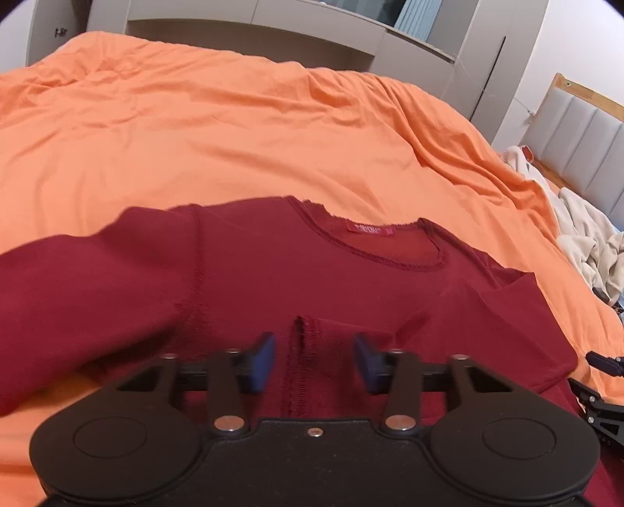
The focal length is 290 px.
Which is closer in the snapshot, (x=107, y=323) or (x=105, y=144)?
(x=107, y=323)

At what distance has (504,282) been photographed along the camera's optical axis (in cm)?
32.2

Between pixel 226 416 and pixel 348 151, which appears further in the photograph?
pixel 348 151

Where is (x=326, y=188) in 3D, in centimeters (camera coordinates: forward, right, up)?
(33.6, 1.2, 9.5)

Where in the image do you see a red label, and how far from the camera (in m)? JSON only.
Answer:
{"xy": [367, 229], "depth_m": 0.298}

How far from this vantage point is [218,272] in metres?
0.189

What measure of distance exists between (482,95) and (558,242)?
57.47 inches

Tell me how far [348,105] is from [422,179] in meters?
0.252

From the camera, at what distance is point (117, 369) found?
126mm

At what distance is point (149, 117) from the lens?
0.388m

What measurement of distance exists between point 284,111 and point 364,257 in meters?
0.447

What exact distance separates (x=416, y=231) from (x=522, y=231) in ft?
1.032

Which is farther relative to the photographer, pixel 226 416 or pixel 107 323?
pixel 107 323

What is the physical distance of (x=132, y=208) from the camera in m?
0.200

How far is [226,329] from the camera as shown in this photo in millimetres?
162

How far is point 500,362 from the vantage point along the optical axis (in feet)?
0.626

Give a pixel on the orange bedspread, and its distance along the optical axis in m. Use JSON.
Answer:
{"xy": [234, 137], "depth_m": 0.382}

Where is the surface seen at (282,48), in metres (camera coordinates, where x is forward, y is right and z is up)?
(1.244, -0.179, 1.193)

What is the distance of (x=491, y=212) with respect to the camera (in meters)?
0.436
